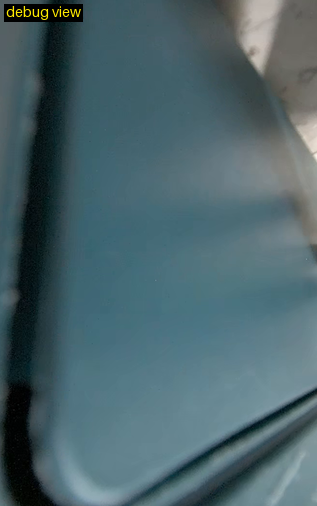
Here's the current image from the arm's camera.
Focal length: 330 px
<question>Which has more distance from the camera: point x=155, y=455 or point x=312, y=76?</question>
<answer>Point x=312, y=76</answer>
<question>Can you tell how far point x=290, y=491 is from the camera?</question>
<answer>5.3 centimeters</answer>
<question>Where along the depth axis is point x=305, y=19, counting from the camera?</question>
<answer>6.7 centimeters</answer>
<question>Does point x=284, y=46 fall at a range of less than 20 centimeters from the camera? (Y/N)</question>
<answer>Y</answer>
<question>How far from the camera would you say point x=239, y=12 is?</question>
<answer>6.5 centimeters</answer>
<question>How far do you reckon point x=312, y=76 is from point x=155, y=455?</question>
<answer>8.9 centimeters</answer>
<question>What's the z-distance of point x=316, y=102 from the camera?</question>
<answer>9.1 centimeters</answer>
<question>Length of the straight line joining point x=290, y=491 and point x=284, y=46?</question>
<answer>8.9 centimeters</answer>
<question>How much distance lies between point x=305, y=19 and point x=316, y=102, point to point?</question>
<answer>2.8 centimeters</answer>
